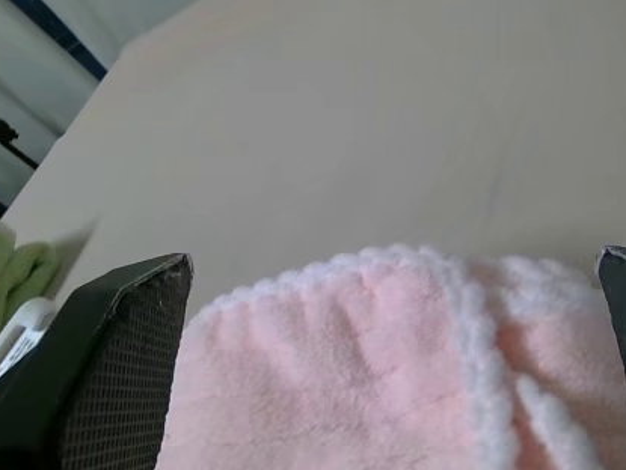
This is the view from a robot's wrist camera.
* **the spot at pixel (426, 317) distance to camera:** 134 mm
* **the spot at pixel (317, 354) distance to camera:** 150 mm
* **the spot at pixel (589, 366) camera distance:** 106 mm
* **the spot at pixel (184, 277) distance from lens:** 101 mm
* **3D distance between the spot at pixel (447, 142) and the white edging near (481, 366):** 155 mm
